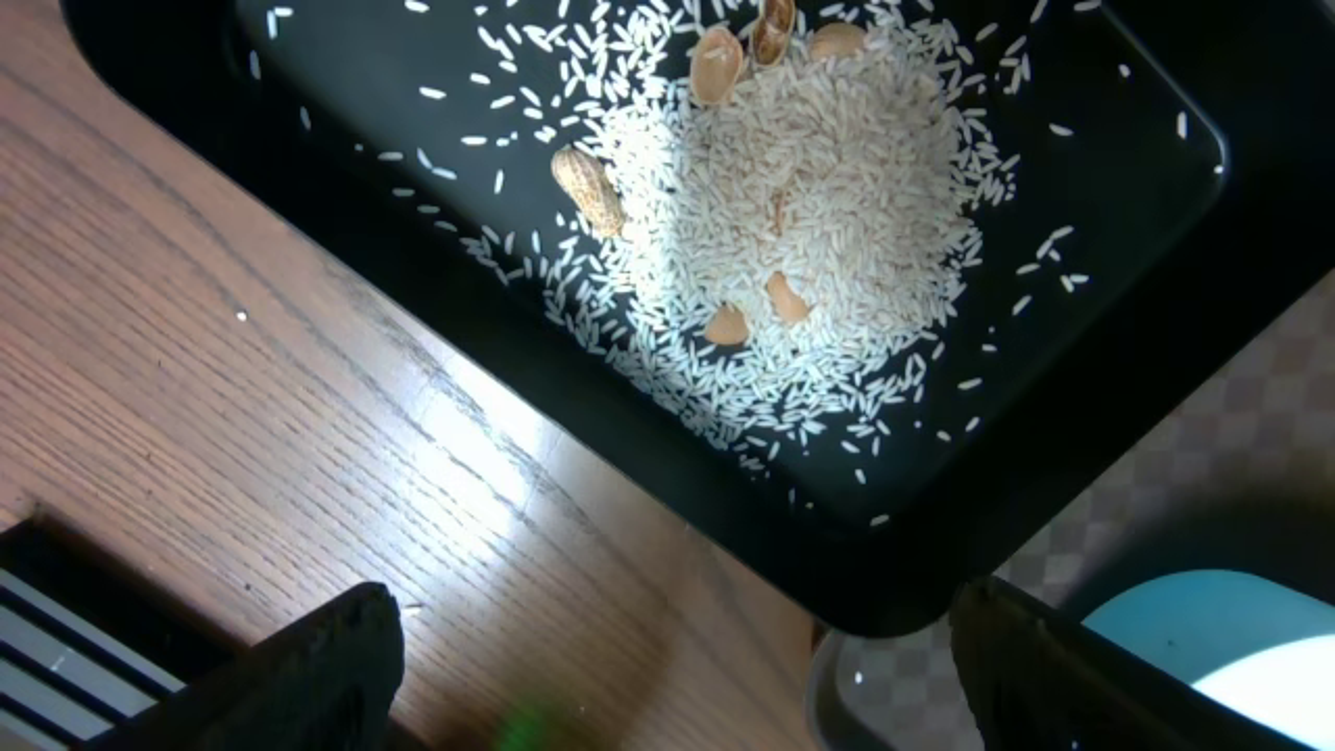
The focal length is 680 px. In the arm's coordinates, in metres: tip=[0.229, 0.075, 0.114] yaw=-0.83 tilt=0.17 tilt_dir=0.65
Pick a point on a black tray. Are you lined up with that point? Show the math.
Black tray: pixel (1198, 243)
Going straight down, the gripper lands at: (664, 373)
Error right in the image ~ 0.155 m
Error up in the image ~ 0.044 m
Image right, in the arm's axes = (cos(yaw), sin(yaw)) = (cos(-0.83), sin(-0.83)) = (0.675, -0.738)
Image up, in the arm's axes = (-sin(yaw), cos(yaw)) = (0.738, 0.675)
Move = error right * image right + error up * image up = 0.155 * (0.675, -0.738) + 0.044 * (0.738, 0.675) = (0.137, -0.085) m
Target = tip + move = (0.229, 0.075) + (0.137, -0.085) = (0.366, -0.010) m
Distance to move = sqrt(0.137**2 + (-0.085)**2) = 0.161 m
Lined up (within 0.02 m)? 0.161 >= 0.02, so no
